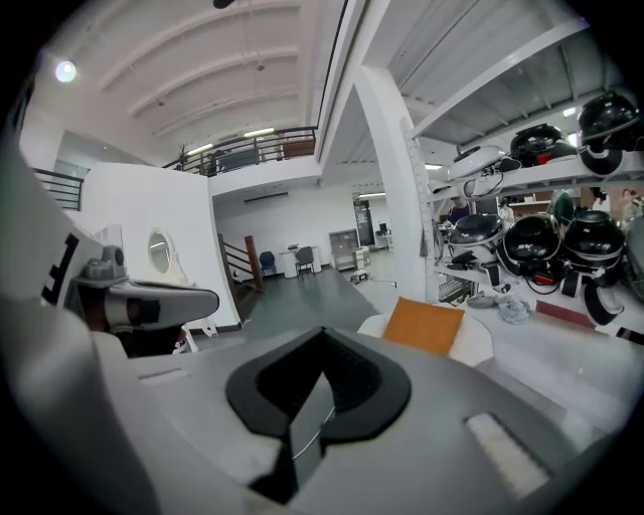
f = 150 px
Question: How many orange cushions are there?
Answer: There is one orange cushion.

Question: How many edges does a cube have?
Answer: Twelve edges

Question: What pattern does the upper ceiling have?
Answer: Parallel raised ribs

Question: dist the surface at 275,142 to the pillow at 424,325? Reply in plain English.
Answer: A straight line from the surface at 275,142 to the pillow at 424,325 would be 13.5 feet long.

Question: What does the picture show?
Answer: A fisheye view of a white, high-ceilinged workspace with a mezzanine, shelves of shiny black rounded devices on the right, and an orange cushion on a white seat.

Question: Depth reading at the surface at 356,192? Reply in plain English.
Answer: From where the picture was taken, the surface at 356,192 is about 15.3 feet away.

